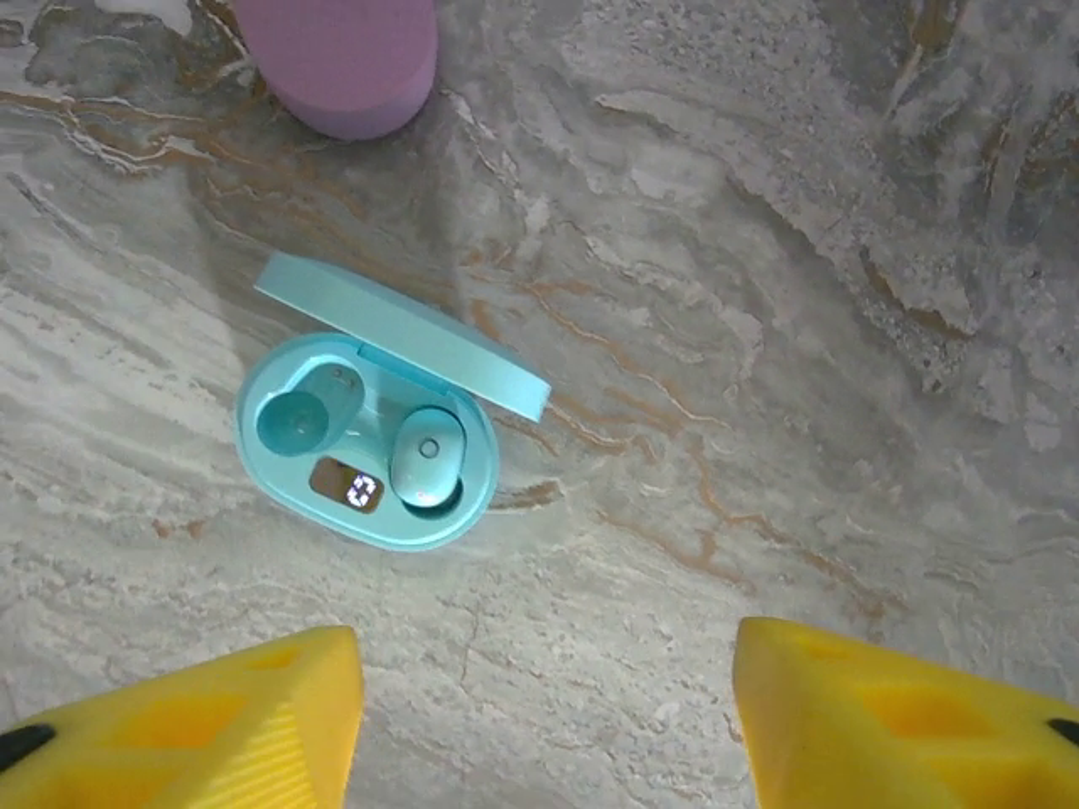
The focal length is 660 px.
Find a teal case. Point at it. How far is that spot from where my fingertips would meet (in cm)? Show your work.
Where the fingertips would meet: at (549, 654), depth ≈ 9.3 cm
Teal case: at (270, 447), depth ≈ 14.3 cm
Forward = object depth - fingertip depth = 14.3 - 9.3 = 5.0 cm
Right of the fingertips ≈ -6.0 cm
Down from the fingertips ≈ -2.6 cm
Distance = √(forward² + right² + down²) = √(5.0² + (-6.0)² + (-2.6)²) = 8.2 cm
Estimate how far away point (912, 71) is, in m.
0.176
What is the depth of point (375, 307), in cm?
11.5
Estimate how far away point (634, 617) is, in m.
0.171
